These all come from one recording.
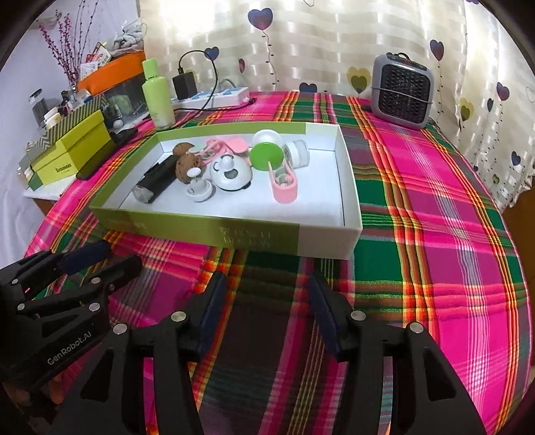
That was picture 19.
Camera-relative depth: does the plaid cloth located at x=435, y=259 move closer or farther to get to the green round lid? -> Farther
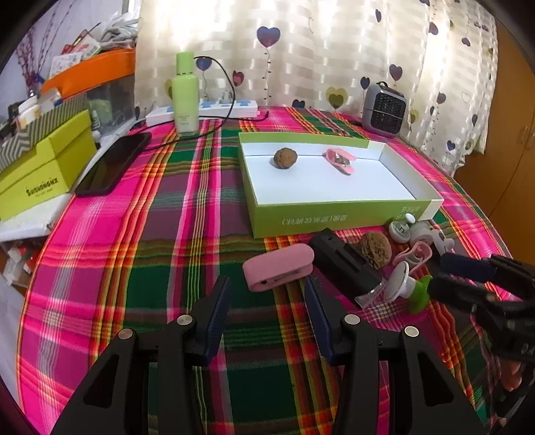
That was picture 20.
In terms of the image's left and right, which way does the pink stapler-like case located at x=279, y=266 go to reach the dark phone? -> Left
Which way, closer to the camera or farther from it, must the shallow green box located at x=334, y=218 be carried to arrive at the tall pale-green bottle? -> Farther
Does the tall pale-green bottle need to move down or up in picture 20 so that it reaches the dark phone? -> Down
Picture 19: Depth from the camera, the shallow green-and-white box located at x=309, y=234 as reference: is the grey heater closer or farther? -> Farther
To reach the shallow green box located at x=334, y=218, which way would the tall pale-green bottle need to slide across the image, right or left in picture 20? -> Right
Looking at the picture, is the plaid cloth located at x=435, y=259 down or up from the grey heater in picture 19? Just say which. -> Down
